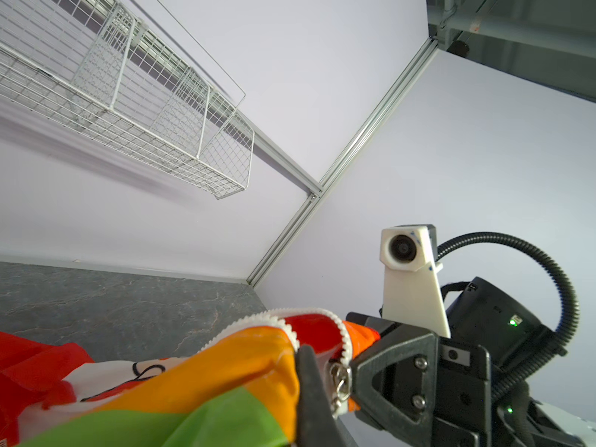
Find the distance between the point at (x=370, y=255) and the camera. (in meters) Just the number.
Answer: 0.746
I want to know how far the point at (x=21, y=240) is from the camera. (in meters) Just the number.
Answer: 0.395
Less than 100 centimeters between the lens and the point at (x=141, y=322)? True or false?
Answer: True
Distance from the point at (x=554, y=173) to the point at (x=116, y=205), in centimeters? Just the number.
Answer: 95.5
